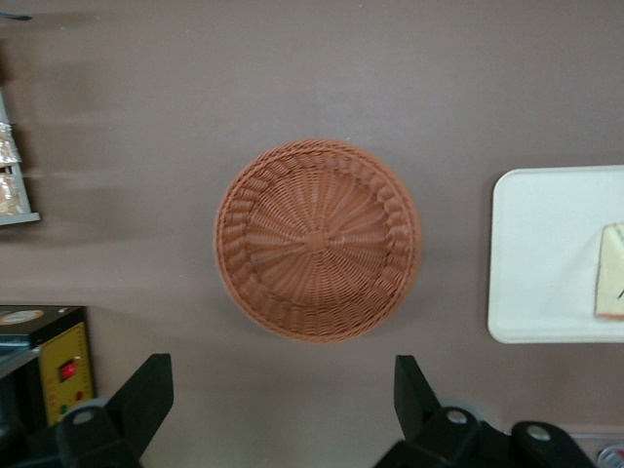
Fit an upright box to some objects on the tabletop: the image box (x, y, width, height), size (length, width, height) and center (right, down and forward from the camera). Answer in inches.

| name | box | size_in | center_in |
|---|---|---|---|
| brown wicker basket | [214, 139, 207, 204] | [11.2, 11.1, 2.4] | [0.3, 0.5, 22.0] |

